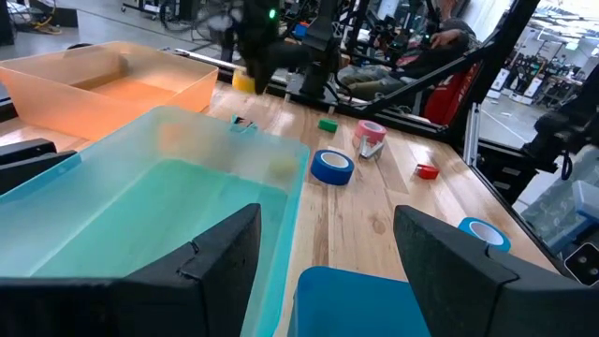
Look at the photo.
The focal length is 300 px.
What's the forward offset of the blue tape roll at column 331, row 168 from the fingertips along the tool axis?
Estimated 11.3 inches.
Which side would I find the blue tape roll at column 331, row 168 on relative to my fingers, left or right?
Right, no doubt.
